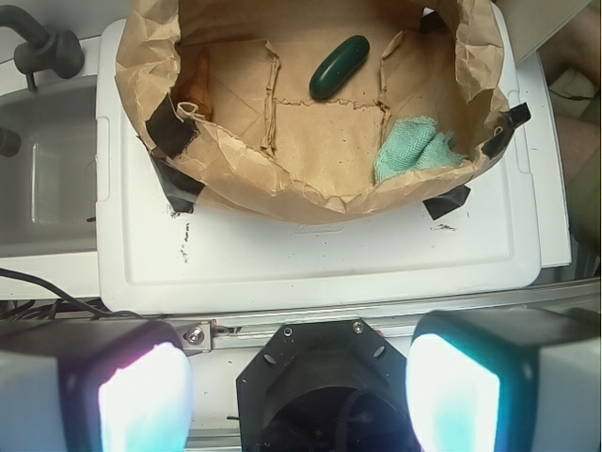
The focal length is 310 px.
[request] Actual length of the plastic pickle, please. Measure in centimetres. Number only.
[reply] 7.3
[request] How wide is the plastic pickle where the fingers would close on it, in centimetres? Number only.
[reply] 2.8
